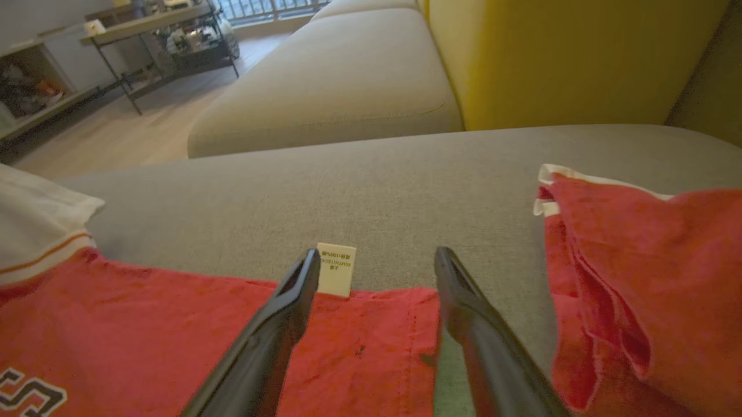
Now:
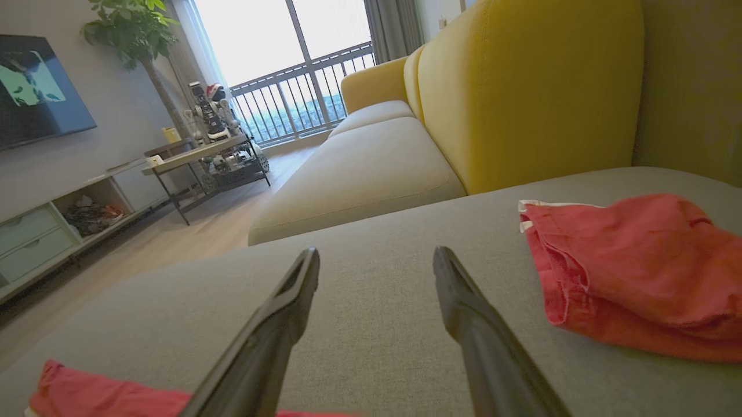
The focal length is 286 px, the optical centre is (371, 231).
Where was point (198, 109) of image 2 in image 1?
out of view
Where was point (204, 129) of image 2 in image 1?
out of view
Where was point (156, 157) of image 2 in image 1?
[95, 23]
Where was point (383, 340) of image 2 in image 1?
[304, 360]
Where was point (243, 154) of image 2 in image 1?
[209, 31]
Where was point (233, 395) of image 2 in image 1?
on the gripper
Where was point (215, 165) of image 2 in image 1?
[175, 43]
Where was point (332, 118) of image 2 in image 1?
[321, 0]
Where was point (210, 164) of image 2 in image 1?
[168, 40]
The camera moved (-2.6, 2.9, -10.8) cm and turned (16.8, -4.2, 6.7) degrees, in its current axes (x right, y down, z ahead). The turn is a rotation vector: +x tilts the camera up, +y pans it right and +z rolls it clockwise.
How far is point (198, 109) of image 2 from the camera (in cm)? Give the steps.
In image 1: out of view, so can't triangulate
Depth ≈ 267.1 cm
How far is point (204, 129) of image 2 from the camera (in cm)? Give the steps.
In image 1: out of view, so can't triangulate
Depth ≈ 279.8 cm
